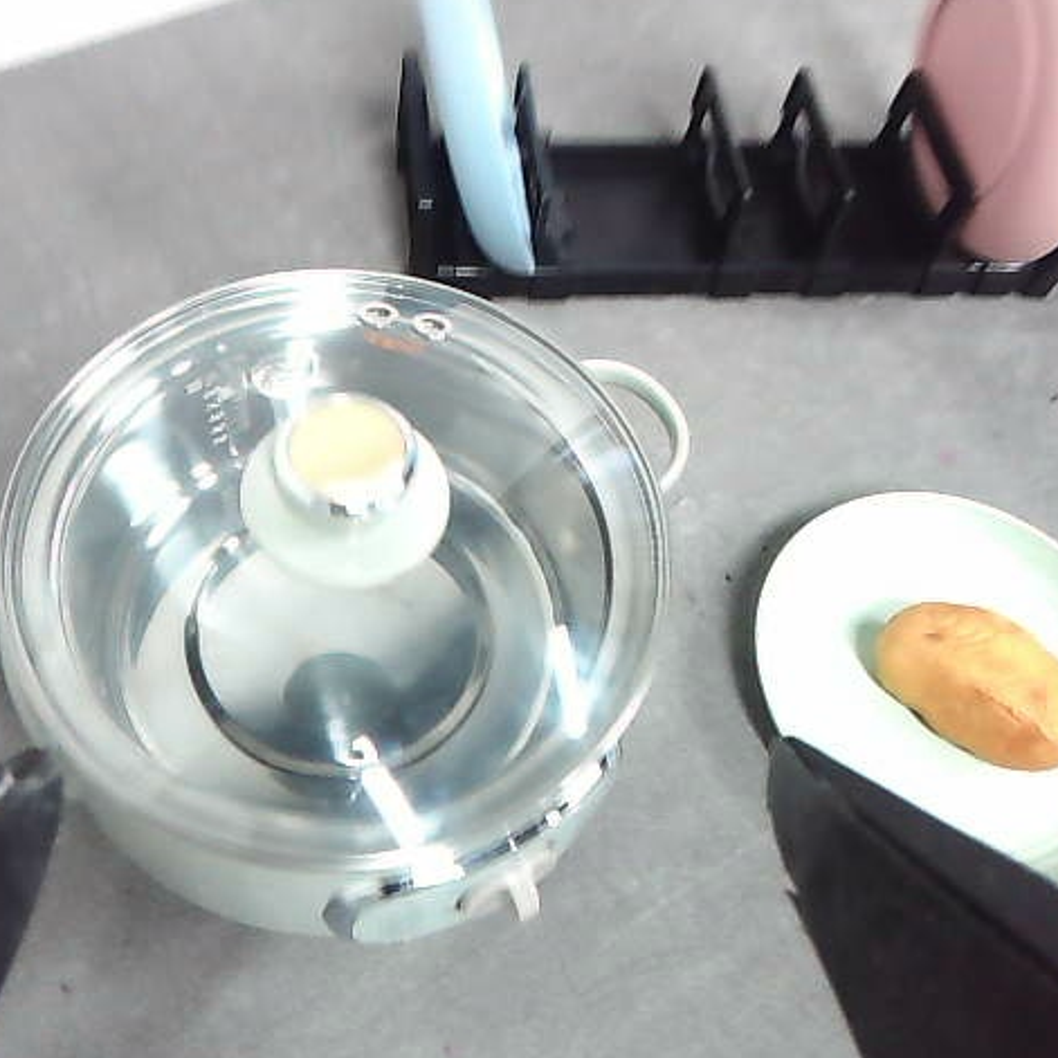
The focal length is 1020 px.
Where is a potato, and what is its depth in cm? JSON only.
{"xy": [980, 681], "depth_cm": 45.9}
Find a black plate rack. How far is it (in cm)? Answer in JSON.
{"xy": [796, 212], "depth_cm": 66.3}
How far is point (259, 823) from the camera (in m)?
0.32
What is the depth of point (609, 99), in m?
0.72
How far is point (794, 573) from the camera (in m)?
0.53
